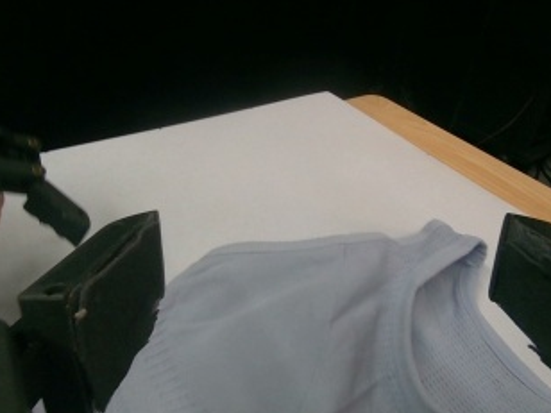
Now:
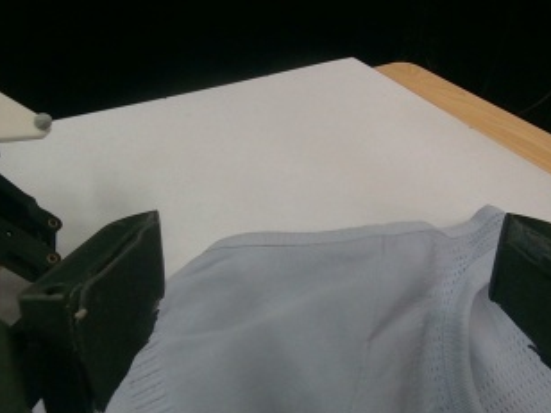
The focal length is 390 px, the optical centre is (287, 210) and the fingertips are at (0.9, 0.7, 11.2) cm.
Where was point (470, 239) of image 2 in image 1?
[417, 246]
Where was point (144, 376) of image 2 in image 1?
[155, 354]
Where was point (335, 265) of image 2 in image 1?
[306, 266]
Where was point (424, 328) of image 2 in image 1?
[377, 315]
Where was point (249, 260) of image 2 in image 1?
[238, 264]
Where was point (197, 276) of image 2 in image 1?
[195, 278]
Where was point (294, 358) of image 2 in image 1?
[273, 338]
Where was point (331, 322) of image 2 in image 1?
[302, 310]
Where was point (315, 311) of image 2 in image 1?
[290, 302]
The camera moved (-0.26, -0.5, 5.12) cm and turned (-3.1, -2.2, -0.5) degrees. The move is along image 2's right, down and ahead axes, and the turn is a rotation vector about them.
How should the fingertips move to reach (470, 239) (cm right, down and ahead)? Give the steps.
Same point in image 1: (417, 246)
Lens distortion: small
Without the rotation = (417, 246) rotated by (3.1, 2.2, 0.5) degrees = (433, 226)
Disparity in x = 433 - 470 = -37 px
Pixels from centre = 433 - 287 = 146 px
Depth = (focal length · move right - pixels from centre · move ahead) / disparity = (390 · (-0.26) - 146 · 5.12) / (-37) = (-101.4 - 747.52) / (-37) = -848.92 / (-37) = 22.9 cm
Right of the camera = (x - centre x) · depth / focal length = (470 - 287) · 22.9 / 390 = 10.7 cm
Down from the camera = (y - centre y) · depth / focal length = (239 - 210) · 22.9 / 390 = 1.7 cm
From the fingertips = (right, down, depth) - fingertips = (10.7, 1.7, 22.9) - (0.9, 0.7, 11.2) = (9.8, 1.0, 11.7) cm
Between the fingers? no
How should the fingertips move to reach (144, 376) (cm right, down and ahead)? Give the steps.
Same point in image 1: (155, 354)
Lens distortion: small
Without the rotation = (155, 354) rotated by (3.1, 2.2, 0.5) degrees = (173, 328)
Disparity in y = 328 - 376 = -48 px
Pixels from centre = 328 - 210 = 118 px
Depth = (focal length · move down - pixels from centre · move ahead) / disparity = (390 · (-0.5) - 118 · 5.12) / (-48) = (-195 - 604.16) / (-48) = -799.16 / (-48) = 16.6 cm
Right of the camera = (x - centre x) · depth / focal length = (144 - 287) · 16.6 / 390 = -6.1 cm
Down from the camera = (y - centre y) · depth / focal length = (376 - 210) · 16.6 / 390 = 7.1 cm
From the fingertips = (right, down, depth) - fingertips = (-6.1, 7.1, 16.6) - (0.9, 0.7, 11.2) = (-7.0, 6.4, 5.4) cm
Between the fingers? no
